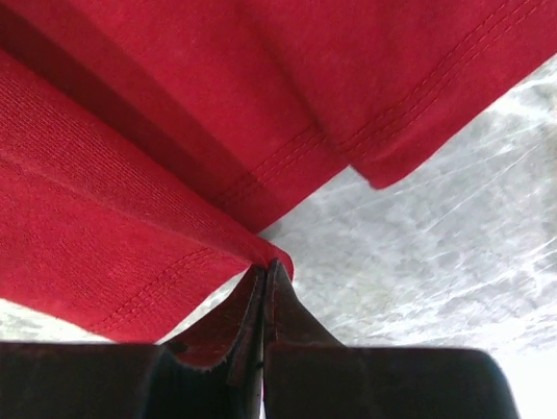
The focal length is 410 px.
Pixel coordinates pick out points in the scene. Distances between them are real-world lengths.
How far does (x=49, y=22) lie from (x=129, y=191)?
45 millimetres

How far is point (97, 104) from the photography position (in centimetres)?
11.2

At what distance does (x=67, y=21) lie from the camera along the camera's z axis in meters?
0.10

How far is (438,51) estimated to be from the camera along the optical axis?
0.12m

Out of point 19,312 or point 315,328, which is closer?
point 315,328

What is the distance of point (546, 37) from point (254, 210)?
4.05 inches

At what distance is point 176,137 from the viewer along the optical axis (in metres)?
0.12

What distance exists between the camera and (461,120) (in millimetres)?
130

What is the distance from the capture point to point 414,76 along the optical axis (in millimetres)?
118

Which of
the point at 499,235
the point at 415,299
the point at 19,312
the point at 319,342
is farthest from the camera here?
the point at 415,299

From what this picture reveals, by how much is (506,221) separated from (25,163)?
192 mm

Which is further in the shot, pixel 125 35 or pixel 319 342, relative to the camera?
pixel 125 35

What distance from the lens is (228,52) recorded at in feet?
0.35

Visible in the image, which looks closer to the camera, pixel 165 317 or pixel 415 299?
pixel 165 317

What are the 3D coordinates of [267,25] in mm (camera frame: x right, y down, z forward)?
(-3, -46, 102)

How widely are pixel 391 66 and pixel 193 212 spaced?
2.83 inches

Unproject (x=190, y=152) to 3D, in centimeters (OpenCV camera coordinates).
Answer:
(-2.7, -1.7, 12.7)

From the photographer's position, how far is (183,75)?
110mm

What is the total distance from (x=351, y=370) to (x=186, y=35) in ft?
0.31

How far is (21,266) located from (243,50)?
11.0 centimetres

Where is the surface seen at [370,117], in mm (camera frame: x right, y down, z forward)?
(27, -28, 123)

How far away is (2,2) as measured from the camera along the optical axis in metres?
0.09

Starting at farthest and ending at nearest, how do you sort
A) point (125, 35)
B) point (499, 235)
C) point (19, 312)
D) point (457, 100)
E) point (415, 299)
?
point (415, 299)
point (499, 235)
point (19, 312)
point (457, 100)
point (125, 35)
